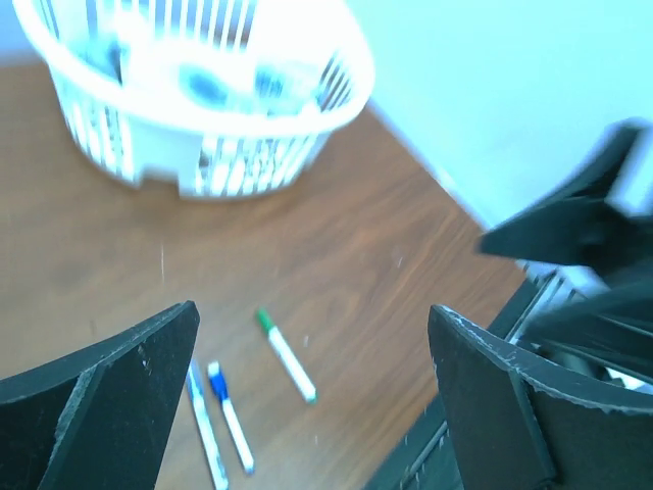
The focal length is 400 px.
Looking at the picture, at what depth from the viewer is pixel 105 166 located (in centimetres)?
48.2

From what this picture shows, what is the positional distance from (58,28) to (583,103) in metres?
0.754

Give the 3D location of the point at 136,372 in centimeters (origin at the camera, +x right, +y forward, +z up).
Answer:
(-5.0, 10.0, -3.1)

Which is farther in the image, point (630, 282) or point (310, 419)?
point (310, 419)

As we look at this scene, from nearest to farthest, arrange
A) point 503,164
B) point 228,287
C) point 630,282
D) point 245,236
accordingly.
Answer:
point 630,282 → point 228,287 → point 245,236 → point 503,164

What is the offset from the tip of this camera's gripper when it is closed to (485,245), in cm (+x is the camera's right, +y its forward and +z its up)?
(11.6, 13.3, 2.6)

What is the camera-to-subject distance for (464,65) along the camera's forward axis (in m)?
0.713

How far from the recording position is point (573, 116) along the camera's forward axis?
24.71 inches

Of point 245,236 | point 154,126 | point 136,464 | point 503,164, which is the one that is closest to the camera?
point 136,464

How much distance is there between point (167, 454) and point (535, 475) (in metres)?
0.390

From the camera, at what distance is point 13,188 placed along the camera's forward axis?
44.0 cm

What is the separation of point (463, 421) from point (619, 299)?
121mm

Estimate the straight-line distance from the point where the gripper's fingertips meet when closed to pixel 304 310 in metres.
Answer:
0.368

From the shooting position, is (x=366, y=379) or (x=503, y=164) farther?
(x=503, y=164)

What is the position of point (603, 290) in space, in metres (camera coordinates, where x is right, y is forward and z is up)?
(0.130, 0.189, -0.020)

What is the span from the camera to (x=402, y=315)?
57.0 cm

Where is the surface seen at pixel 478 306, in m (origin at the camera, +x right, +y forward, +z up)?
(0.234, 0.641, -0.094)

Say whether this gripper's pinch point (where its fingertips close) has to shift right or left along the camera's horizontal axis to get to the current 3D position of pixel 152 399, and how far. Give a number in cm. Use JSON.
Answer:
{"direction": "left", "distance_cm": 4.2}

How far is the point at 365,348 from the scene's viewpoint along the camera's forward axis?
51.9cm

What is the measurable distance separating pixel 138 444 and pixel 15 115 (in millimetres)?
555

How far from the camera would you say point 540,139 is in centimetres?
67.7

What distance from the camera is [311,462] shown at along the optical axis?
0.423 meters

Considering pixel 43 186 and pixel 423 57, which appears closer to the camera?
pixel 43 186

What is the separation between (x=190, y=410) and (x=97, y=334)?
0.402 feet

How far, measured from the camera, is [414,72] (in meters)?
0.786

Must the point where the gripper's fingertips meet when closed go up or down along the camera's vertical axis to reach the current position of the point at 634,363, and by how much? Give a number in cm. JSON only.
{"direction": "down", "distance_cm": 3.1}

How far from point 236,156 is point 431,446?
42.0 centimetres
